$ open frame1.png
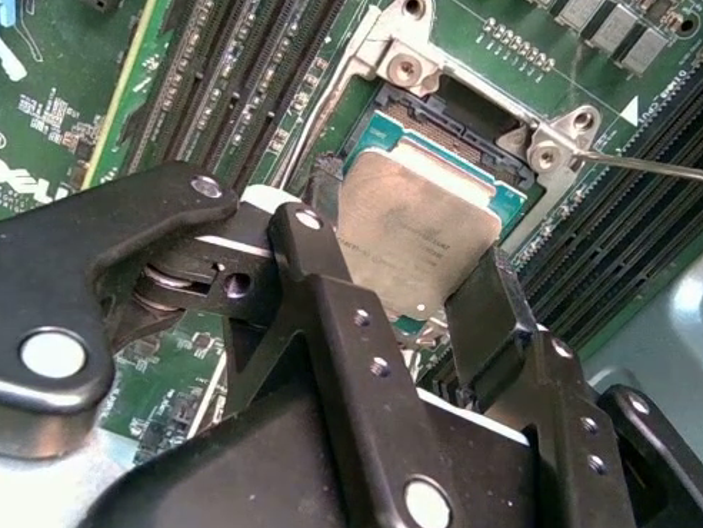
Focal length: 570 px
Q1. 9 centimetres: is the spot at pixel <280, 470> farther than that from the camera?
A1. No

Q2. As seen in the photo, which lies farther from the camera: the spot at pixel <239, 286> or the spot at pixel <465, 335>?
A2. spot at pixel <465, 335>

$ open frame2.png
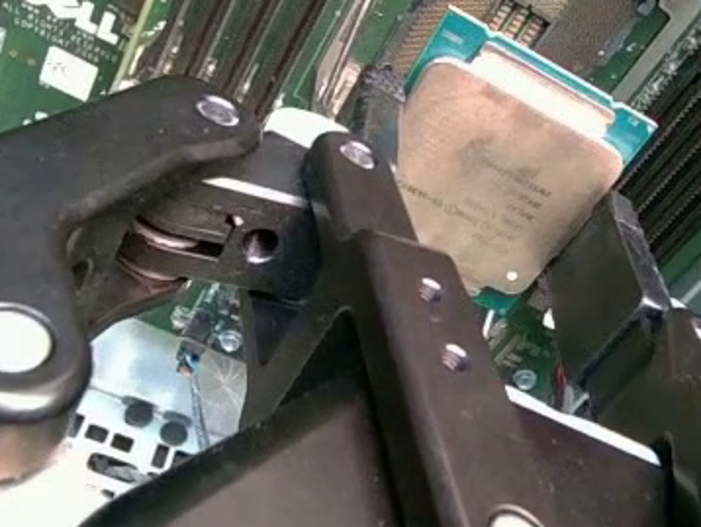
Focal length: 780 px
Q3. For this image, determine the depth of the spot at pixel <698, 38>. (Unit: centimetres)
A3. 18.8

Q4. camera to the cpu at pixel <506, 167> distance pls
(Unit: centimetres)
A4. 14.2

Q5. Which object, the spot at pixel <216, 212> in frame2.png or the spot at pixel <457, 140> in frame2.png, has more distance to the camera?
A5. spot at pixel <457, 140> in frame2.png

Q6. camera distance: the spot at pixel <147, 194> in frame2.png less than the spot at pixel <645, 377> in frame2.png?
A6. Yes

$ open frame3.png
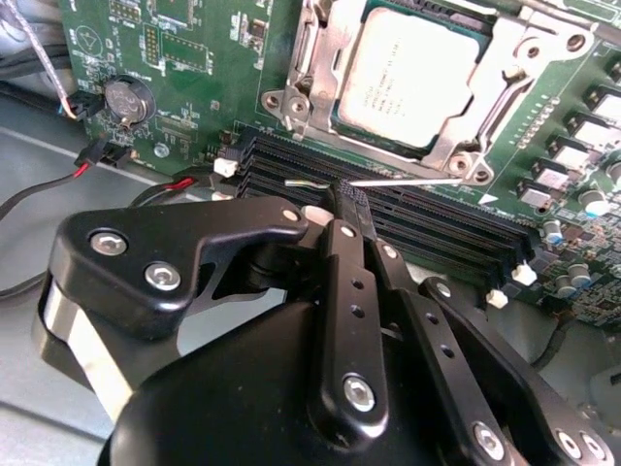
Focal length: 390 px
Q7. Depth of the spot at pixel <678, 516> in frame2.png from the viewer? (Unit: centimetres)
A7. 8.1

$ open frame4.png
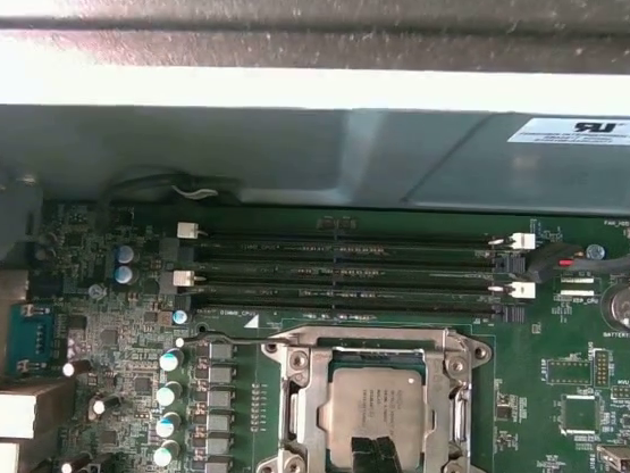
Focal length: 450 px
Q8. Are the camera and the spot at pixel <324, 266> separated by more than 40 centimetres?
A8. No

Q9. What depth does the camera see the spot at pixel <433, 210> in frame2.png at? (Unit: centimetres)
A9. 14.8

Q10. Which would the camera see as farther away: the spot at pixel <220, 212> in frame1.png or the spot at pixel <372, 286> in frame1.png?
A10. spot at pixel <372, 286> in frame1.png

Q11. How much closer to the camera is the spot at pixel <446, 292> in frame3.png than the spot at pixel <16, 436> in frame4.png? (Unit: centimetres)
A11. 5.7

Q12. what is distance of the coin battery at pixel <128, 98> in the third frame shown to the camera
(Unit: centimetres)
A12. 17.3

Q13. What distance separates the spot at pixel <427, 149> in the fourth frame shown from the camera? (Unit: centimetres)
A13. 11.9

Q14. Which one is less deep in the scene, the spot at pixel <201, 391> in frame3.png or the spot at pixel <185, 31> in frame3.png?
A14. spot at pixel <201, 391> in frame3.png

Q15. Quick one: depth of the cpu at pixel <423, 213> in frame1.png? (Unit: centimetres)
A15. 14.4

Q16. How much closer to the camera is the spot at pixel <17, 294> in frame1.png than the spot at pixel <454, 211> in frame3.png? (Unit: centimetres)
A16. 11.1

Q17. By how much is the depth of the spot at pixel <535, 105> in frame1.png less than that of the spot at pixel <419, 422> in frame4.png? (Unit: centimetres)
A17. 3.8

